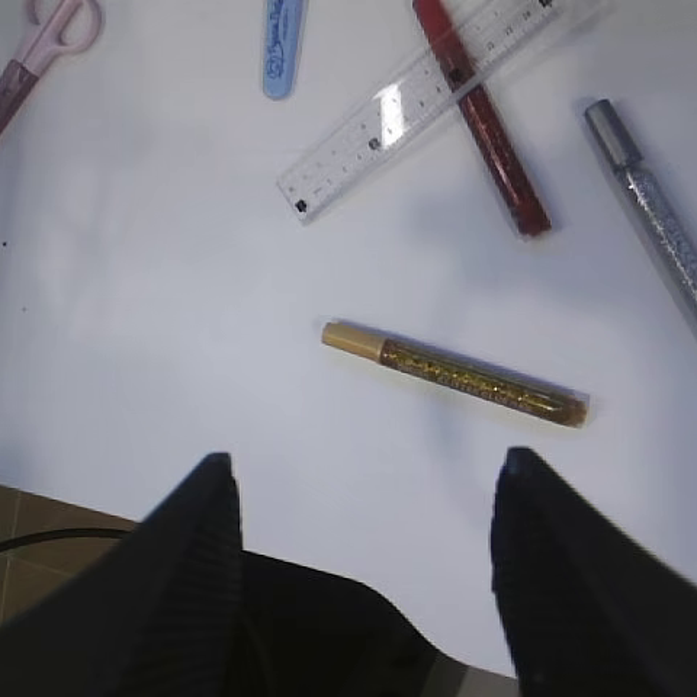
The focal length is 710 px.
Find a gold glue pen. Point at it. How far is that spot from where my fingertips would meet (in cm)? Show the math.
Where the fingertips would meet: at (362, 470), depth ≈ 12.1 cm
Gold glue pen: at (558, 405), depth ≈ 32.1 cm
Ahead = object depth − fingertip depth = 32.1 − 12.1 = 20.0 cm
Right of the fingertips ≈ 8.6 cm
Down from the fingertips ≈ 1.3 cm
Straight-line distance = √(ahead² + right² + down²) = √(20.0² + 8.6² + 1.3²) = 21.8 cm
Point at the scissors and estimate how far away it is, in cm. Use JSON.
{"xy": [44, 44], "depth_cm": 41.2}
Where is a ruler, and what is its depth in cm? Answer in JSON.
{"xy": [392, 116], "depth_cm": 35.0}
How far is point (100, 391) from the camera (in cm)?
40.3
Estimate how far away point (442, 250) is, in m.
0.35
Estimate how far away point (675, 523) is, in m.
0.32
